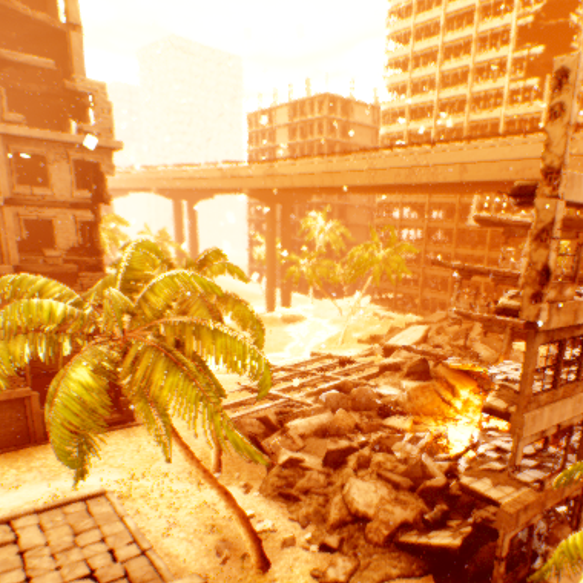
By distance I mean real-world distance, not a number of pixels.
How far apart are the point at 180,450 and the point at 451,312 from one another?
22.8 metres

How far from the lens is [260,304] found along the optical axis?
81314mm

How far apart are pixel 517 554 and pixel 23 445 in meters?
25.0

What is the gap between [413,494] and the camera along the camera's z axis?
1870cm

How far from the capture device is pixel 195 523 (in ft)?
62.9

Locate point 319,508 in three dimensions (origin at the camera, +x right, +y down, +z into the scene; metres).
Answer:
(1.18, 8.96, 19.13)

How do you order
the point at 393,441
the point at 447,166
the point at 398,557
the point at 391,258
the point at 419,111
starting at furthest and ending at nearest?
the point at 419,111 → the point at 391,258 → the point at 447,166 → the point at 393,441 → the point at 398,557

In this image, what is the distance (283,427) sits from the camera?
94.0ft

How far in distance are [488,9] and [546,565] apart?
64650 millimetres

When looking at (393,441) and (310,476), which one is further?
(393,441)

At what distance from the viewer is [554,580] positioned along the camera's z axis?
12366 mm

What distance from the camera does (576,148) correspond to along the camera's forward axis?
110ft

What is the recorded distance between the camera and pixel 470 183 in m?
42.7

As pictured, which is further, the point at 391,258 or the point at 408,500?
the point at 391,258

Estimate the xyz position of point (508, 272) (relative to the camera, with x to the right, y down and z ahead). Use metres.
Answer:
(13.50, -1.15, 29.27)

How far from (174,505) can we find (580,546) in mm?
16291

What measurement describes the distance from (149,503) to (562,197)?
19.3 metres

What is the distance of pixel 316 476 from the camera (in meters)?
20.9

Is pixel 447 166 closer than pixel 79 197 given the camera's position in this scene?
No

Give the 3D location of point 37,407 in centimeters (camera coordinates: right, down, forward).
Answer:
(-1310, 632, 2741)

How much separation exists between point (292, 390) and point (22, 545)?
20390 mm

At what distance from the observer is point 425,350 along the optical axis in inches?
1213

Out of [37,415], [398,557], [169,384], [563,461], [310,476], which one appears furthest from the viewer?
[37,415]
